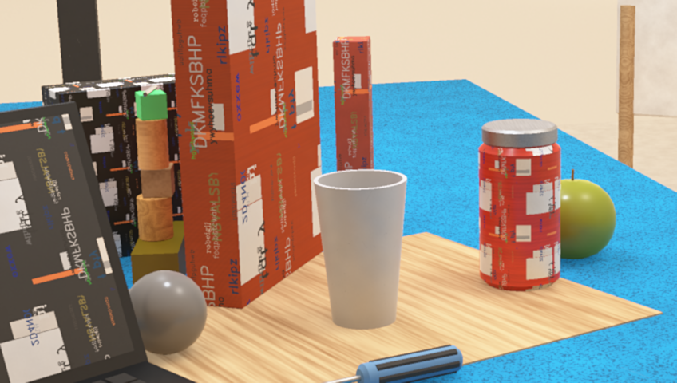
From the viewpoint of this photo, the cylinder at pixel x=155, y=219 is 115.9 cm away.
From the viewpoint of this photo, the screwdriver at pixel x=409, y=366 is 89.6 cm away.
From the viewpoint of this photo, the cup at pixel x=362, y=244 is 99.8 cm away.
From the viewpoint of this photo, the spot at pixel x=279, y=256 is 114.8 cm away.
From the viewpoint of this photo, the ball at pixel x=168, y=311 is 94.5 cm away.
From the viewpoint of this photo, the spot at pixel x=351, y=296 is 101.3 cm away.
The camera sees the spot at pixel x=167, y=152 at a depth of 115.6 cm.
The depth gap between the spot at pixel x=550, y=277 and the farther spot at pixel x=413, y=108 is 97.9 cm.
